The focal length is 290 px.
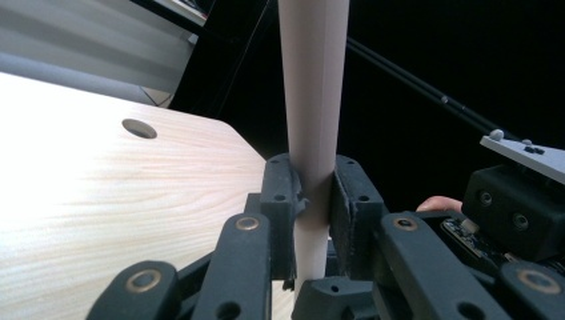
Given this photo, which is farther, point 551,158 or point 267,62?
point 267,62

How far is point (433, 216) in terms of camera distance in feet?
0.56

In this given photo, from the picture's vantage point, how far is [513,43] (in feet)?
2.99

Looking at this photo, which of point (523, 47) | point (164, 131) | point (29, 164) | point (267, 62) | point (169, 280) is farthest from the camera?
point (267, 62)

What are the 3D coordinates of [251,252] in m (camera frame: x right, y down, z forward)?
(-0.007, 0.020, 0.061)

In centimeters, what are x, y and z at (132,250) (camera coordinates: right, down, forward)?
(-13.0, 7.8, 24.9)

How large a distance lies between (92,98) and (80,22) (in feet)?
3.63

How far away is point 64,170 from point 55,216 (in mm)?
64

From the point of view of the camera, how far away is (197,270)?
6.8cm

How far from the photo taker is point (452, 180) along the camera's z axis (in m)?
1.00

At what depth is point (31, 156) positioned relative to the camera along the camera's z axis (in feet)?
0.88

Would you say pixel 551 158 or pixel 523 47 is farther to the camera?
pixel 523 47

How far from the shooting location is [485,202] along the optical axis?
15.6 cm

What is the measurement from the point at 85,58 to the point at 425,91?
4.797ft

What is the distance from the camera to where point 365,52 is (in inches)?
45.18

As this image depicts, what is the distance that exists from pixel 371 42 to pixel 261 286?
4.096 ft

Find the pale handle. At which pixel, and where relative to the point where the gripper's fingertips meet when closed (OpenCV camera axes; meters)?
(313,80), offset (-0.001, -0.028, -0.038)

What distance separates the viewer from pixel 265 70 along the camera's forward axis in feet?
4.50
